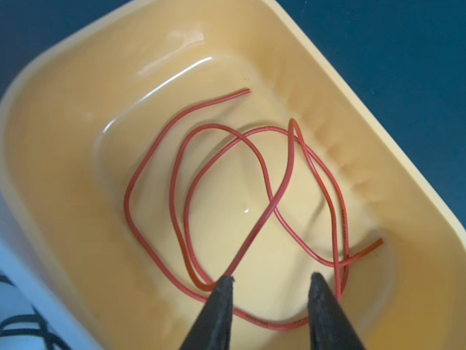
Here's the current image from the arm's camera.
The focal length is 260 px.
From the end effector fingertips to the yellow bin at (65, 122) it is 147 mm.
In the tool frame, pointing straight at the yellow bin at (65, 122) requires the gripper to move up.
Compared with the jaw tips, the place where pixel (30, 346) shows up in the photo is lower.
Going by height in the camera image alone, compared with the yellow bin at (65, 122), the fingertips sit lower.
